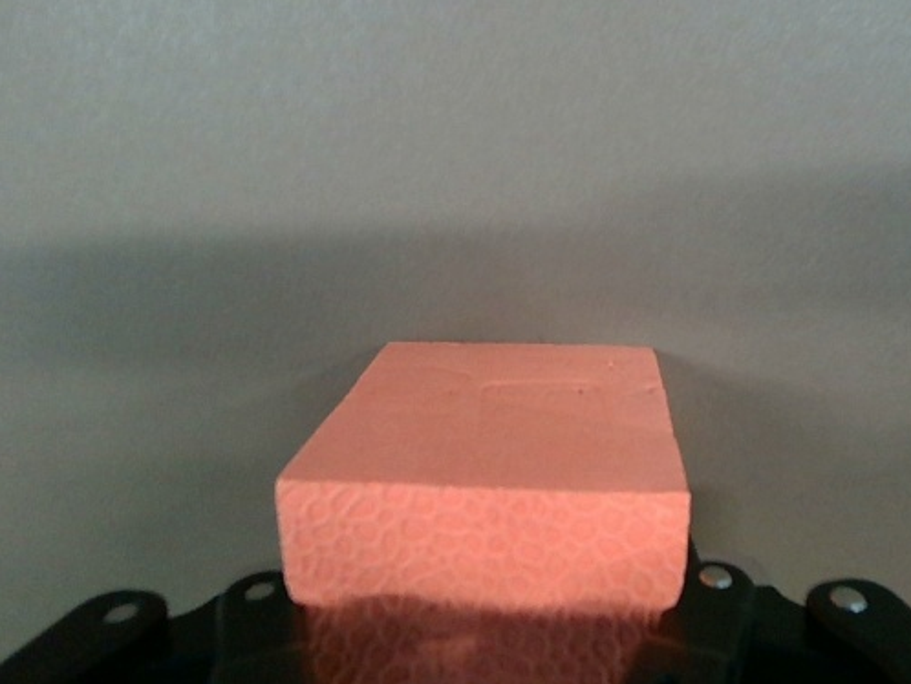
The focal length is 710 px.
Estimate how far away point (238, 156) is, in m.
0.157
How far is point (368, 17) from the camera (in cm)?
14.9
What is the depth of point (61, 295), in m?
0.166
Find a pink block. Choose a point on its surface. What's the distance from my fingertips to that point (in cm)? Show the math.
Where the fingertips would meet: at (512, 509), depth ≈ 16.4 cm
Pink block: at (487, 476), depth ≈ 10.1 cm
Ahead = object depth - fingertip depth = 10.1 - 16.4 = -6.3 cm
Right of the fingertips ≈ 0.1 cm
Down from the fingertips ≈ -2.7 cm
Straight-line distance = √(ahead² + right² + down²) = √((-6.3)² + 0.1² + (-2.7)²) = 6.9 cm
